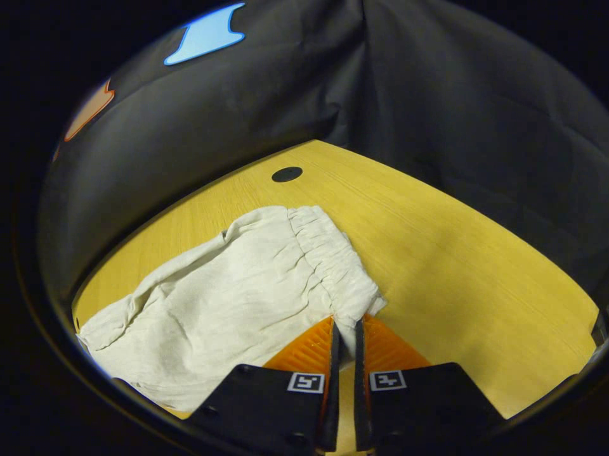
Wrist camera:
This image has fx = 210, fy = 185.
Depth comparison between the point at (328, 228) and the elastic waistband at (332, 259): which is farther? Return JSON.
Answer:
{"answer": "point at (328, 228)"}
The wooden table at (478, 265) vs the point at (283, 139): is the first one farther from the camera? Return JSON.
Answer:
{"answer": false}
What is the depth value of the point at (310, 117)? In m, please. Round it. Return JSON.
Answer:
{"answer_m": 0.44}
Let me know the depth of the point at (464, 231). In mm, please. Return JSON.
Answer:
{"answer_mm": 184}
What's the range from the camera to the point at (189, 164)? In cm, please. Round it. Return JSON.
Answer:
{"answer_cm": 36}
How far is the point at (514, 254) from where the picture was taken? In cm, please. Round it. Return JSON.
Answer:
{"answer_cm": 14}
